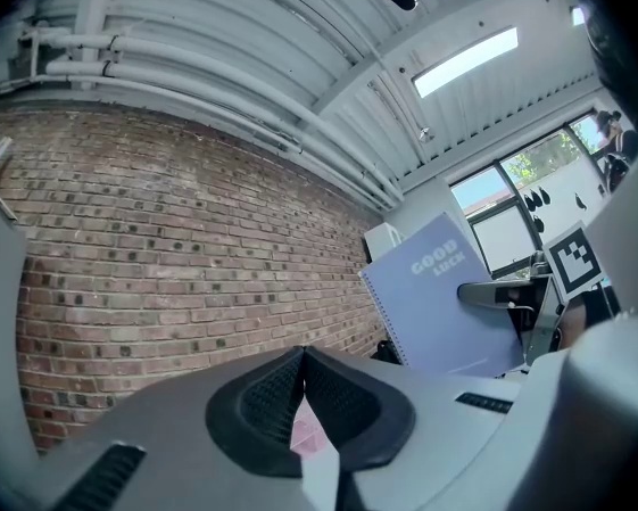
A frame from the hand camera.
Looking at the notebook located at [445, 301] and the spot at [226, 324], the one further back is the spot at [226, 324].
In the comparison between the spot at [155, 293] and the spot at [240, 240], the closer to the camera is the spot at [155, 293].
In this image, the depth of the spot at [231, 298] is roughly 27.1 in.
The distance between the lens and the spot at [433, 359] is 8.7 in.
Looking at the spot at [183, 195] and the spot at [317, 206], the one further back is the spot at [317, 206].
